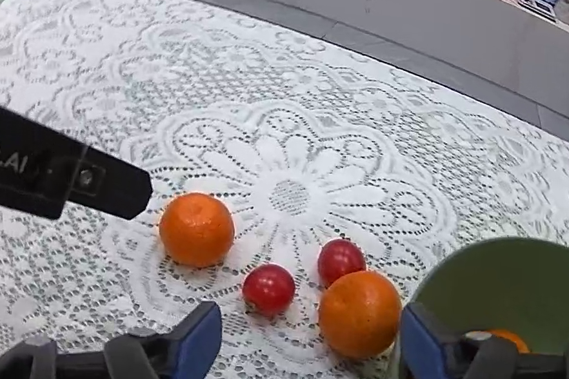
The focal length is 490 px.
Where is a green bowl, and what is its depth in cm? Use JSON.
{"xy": [544, 291], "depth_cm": 25.7}
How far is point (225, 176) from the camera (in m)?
0.349
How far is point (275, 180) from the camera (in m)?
0.358
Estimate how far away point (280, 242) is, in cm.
31.7
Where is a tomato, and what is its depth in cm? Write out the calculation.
Pixel: (340, 256)
Edges: (317, 269), (359, 249)
Size in pixels = √((359 − 317)² + (269 − 249)²) = 47 px
Real size ≈ 2.8 cm
Depth = focal length × real size ÷ size in pixels = 490 × 2.8 ÷ 47 = 29.2 cm
